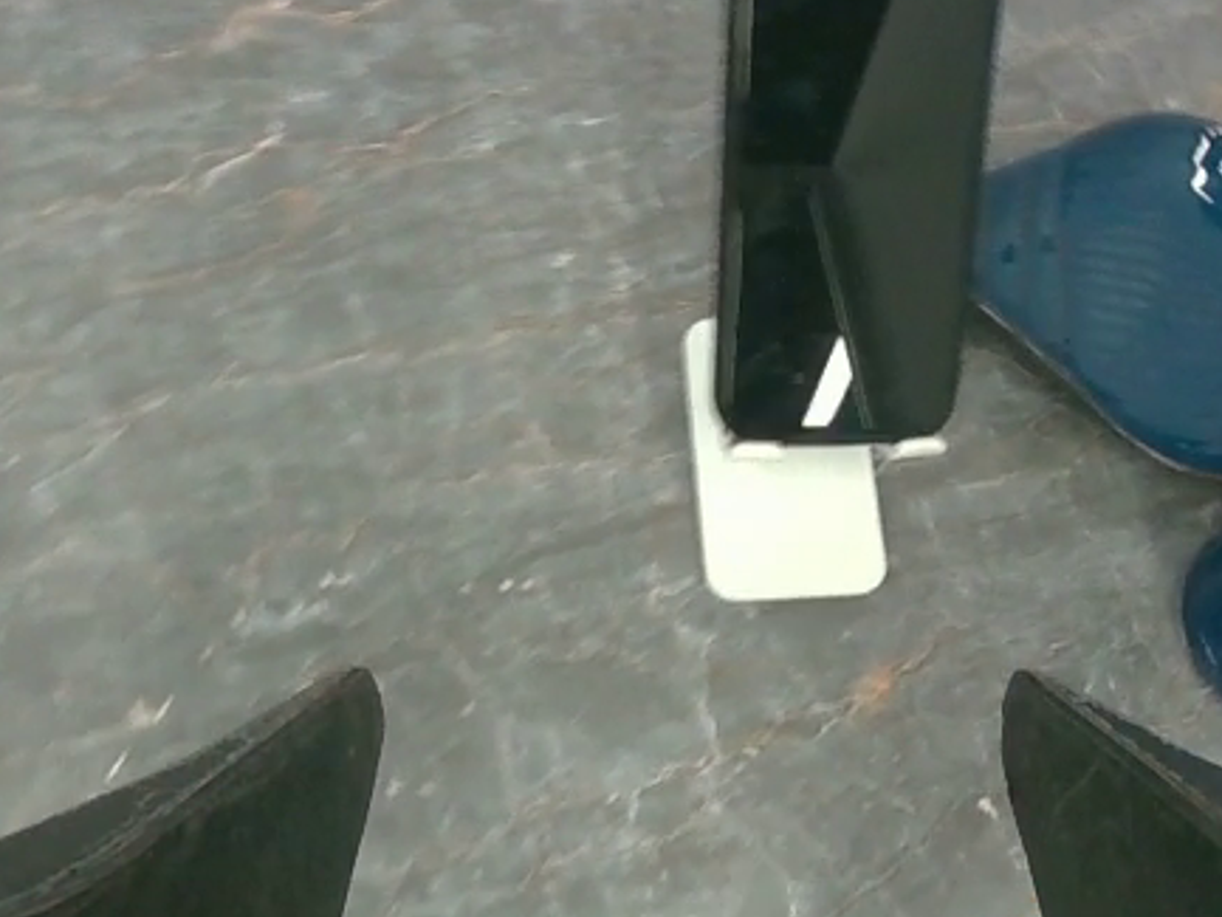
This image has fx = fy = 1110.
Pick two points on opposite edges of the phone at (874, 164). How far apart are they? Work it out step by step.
Actual span: about 7.3 cm
Edges: (724, 157), (981, 170)
Span in the image = sqrt((981 - 724)^2 + (170 - 157)^2) = 257 px
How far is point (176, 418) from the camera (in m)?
0.386
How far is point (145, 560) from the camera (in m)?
0.370
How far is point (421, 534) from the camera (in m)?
0.387
